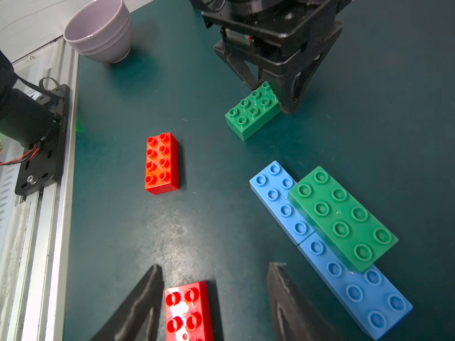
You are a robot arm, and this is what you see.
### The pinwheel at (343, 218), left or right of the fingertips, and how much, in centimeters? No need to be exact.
That's 10 centimetres right.

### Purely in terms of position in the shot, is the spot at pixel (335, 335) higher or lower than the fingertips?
The spot at pixel (335, 335) is lower in the shot.

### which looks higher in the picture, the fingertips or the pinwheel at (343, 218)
The pinwheel at (343, 218) is higher in the picture.

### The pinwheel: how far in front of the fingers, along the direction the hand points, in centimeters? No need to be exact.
I'd say 5 centimetres.

